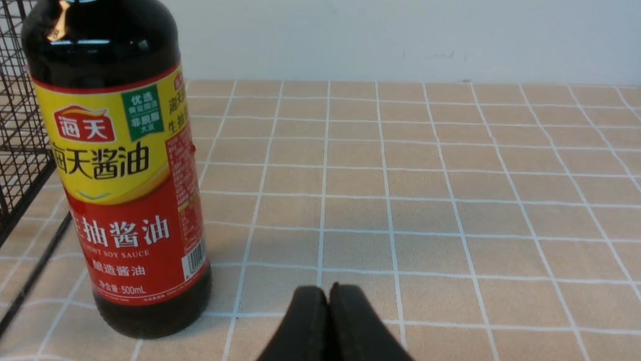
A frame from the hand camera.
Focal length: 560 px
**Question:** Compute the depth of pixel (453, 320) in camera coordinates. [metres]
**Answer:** Around 0.319 metres.

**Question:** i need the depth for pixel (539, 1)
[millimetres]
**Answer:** 527 millimetres or so.

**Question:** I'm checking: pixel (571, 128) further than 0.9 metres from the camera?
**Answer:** No.

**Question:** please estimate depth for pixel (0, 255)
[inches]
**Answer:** Looks like 13.8 inches.

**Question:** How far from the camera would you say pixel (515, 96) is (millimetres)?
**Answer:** About 553 millimetres from the camera.

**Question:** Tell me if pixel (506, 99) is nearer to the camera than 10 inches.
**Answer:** No.

